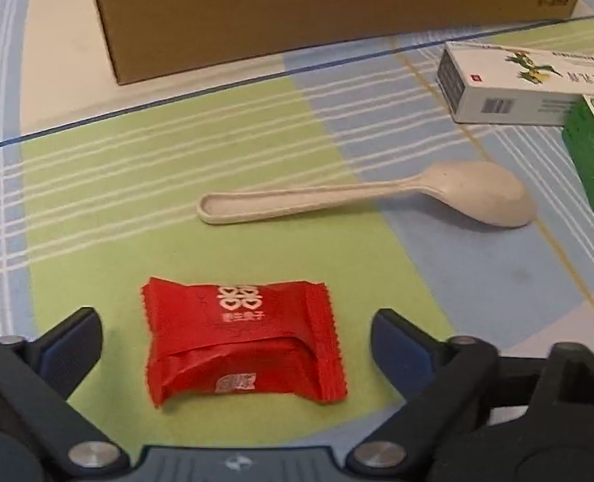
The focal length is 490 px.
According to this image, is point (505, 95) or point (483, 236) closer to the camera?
point (483, 236)

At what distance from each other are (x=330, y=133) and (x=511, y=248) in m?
0.100

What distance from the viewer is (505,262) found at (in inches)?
7.73

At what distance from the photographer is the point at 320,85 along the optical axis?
9.69 inches

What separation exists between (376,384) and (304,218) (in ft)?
0.243

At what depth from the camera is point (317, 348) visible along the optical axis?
16.1cm

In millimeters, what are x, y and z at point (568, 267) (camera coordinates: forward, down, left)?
(197, 14, -124)

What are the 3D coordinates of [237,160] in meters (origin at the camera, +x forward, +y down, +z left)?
(0.215, -0.036, 0.027)

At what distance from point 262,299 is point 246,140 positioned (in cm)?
9.2

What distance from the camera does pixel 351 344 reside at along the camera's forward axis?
0.569ft

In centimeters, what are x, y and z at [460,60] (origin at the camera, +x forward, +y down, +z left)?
(22.9, -9.0, -8.6)

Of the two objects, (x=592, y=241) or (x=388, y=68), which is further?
(x=388, y=68)

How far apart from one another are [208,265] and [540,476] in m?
0.149

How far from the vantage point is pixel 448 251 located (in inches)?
7.76

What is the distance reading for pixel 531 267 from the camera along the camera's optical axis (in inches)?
7.71

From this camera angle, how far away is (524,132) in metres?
0.242

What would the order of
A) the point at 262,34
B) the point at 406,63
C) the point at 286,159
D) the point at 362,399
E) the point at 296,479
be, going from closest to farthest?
1. the point at 296,479
2. the point at 362,399
3. the point at 286,159
4. the point at 262,34
5. the point at 406,63

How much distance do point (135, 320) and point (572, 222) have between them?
0.657ft

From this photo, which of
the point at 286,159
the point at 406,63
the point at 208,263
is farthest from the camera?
the point at 406,63

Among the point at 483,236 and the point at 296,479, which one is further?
the point at 483,236

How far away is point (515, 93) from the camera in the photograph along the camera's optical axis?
0.224m

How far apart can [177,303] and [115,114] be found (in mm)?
120

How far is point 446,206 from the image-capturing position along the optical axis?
209 mm
